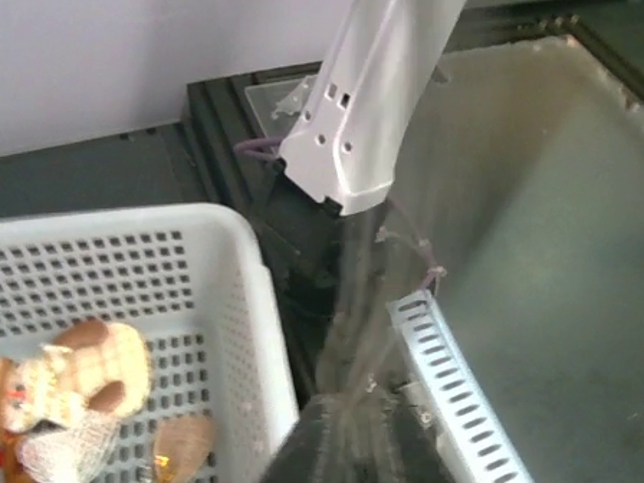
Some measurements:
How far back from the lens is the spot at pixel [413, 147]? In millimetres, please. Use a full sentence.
From the viewpoint of this photo, the spot at pixel [413, 147] is 610 mm away.

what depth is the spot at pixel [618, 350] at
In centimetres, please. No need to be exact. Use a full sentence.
The distance between the lens and the spot at pixel [618, 350] is 47 cm.

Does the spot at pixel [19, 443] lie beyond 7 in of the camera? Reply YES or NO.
YES

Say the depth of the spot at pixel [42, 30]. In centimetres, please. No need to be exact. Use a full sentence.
The spot at pixel [42, 30] is at a depth of 55 cm.

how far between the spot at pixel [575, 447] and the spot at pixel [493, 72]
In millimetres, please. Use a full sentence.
The actual distance between the spot at pixel [575, 447] and the spot at pixel [493, 72] is close to 474 mm.

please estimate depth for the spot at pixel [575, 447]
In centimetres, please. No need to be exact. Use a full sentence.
Looking through the camera, the spot at pixel [575, 447] is about 42 cm away.

